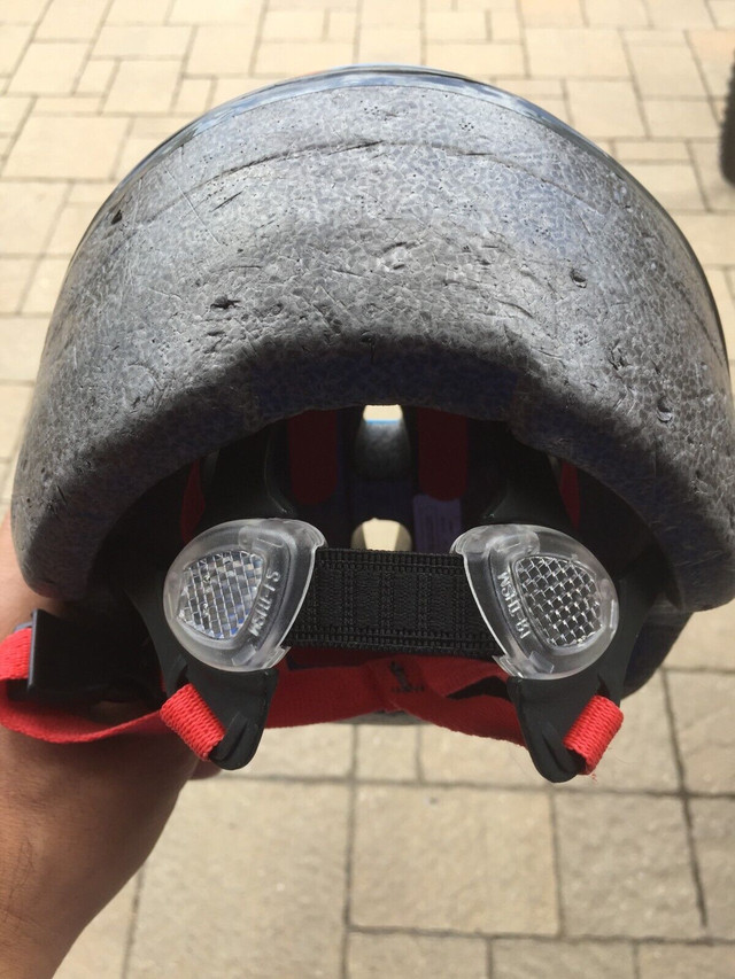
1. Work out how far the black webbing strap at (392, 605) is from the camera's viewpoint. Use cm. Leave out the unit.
38.4
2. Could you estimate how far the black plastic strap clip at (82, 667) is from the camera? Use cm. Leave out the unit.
44.7
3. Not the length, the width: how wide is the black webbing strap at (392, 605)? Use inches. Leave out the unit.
1.1
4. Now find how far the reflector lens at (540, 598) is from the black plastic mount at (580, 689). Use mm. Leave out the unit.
30
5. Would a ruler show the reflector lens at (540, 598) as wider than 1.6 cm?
Yes.
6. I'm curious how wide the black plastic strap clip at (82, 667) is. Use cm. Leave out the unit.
2.5
